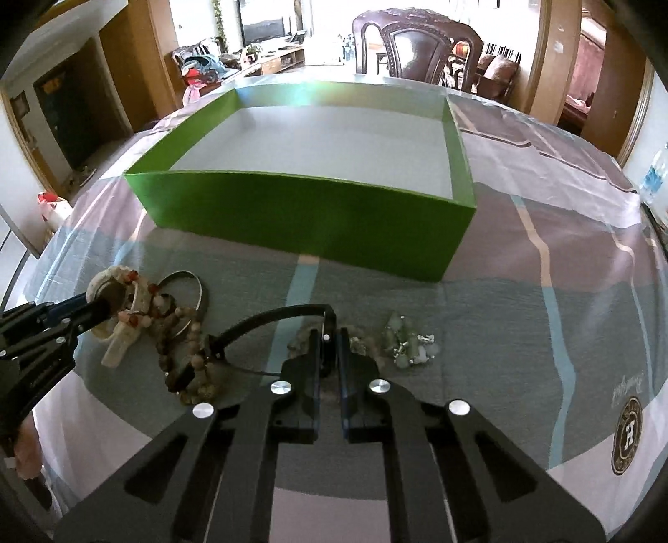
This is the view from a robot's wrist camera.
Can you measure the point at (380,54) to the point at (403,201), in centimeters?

365.6 centimeters

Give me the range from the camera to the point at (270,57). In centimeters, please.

279.0 centimeters

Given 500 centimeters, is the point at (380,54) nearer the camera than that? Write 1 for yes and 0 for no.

1

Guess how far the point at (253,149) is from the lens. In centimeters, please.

28.2 centimeters

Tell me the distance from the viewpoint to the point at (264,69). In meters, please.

2.755 meters

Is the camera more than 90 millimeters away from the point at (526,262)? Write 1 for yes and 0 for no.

1

